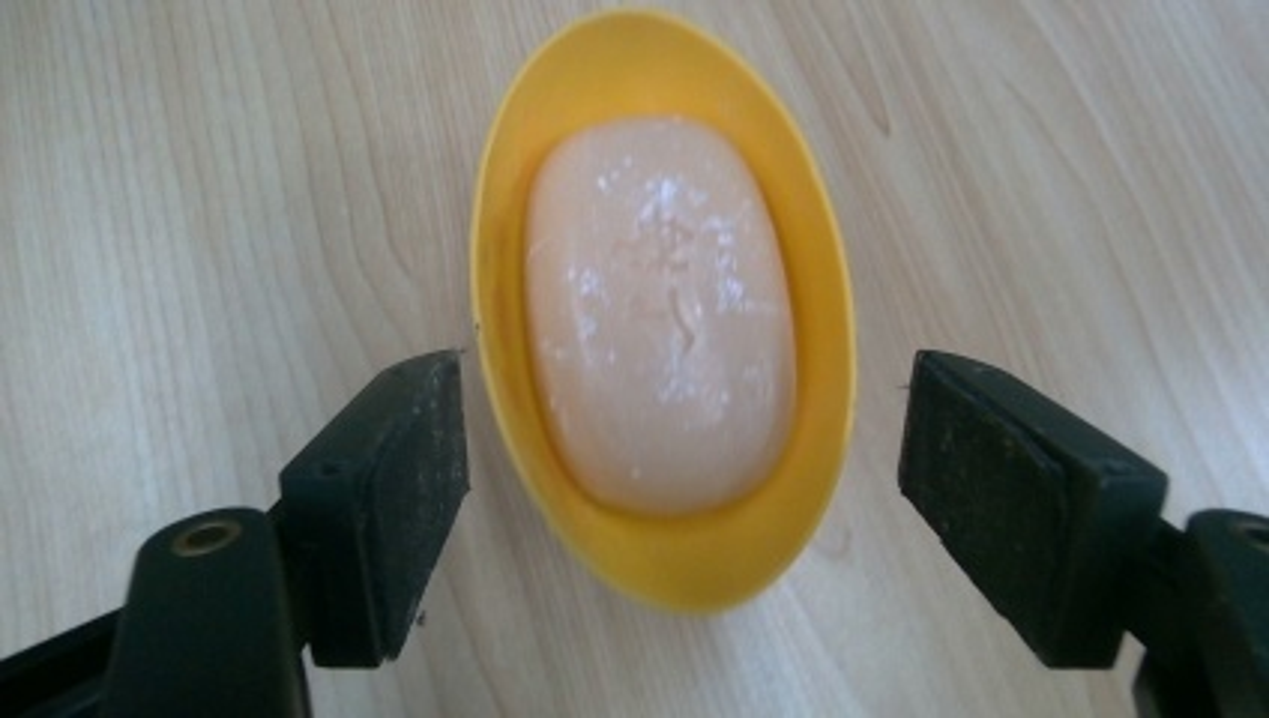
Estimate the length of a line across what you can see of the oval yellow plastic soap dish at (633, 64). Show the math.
Actual span ≈ 7.8 cm
Opposite edges: (481, 341), (847, 280)
Span in pixels = √((847 - 481)² + (341 - 280)²) = 371 px
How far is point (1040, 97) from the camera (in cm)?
21.2
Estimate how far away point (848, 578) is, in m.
0.175
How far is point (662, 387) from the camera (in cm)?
13.1
